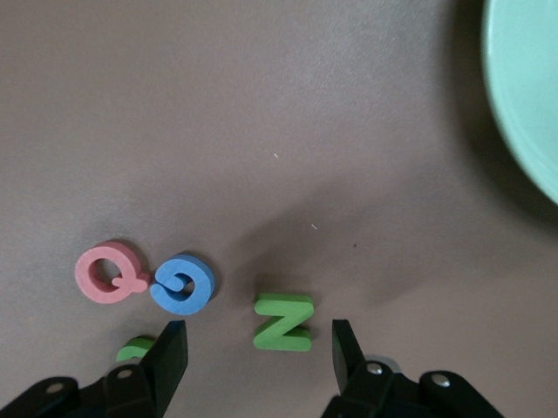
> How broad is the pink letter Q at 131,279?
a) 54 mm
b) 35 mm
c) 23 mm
b) 35 mm
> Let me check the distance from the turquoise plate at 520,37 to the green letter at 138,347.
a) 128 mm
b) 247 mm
b) 247 mm
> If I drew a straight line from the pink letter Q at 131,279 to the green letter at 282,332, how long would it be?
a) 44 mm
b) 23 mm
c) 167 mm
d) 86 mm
d) 86 mm
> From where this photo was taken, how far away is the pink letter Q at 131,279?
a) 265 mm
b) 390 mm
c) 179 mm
c) 179 mm
